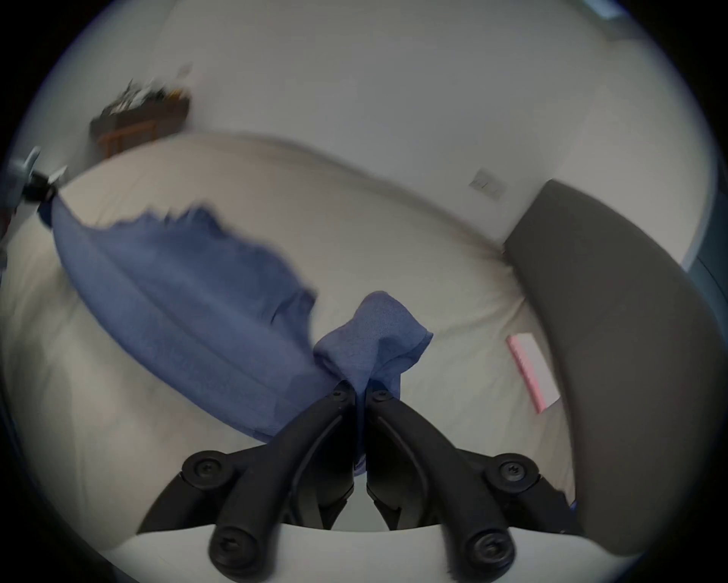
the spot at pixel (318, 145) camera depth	931mm
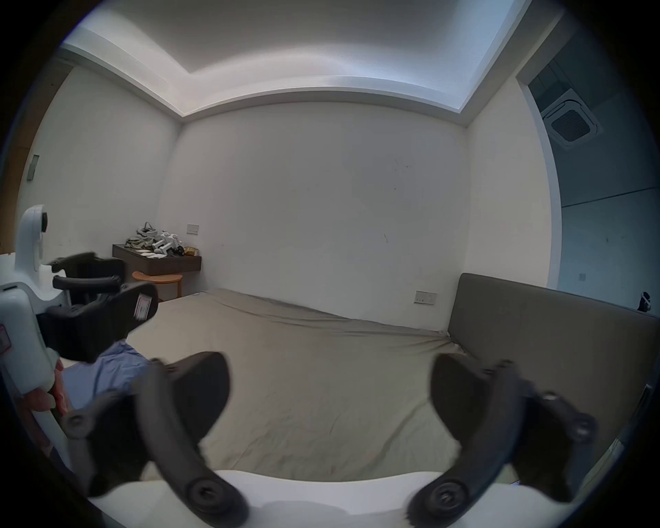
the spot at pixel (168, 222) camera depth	1656mm
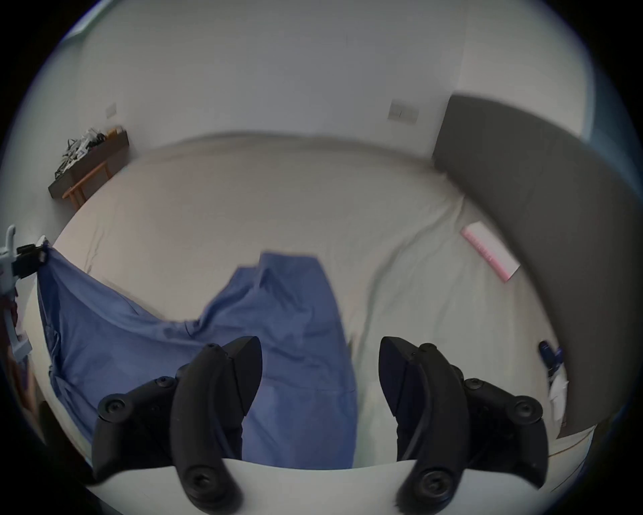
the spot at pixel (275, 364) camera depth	215mm
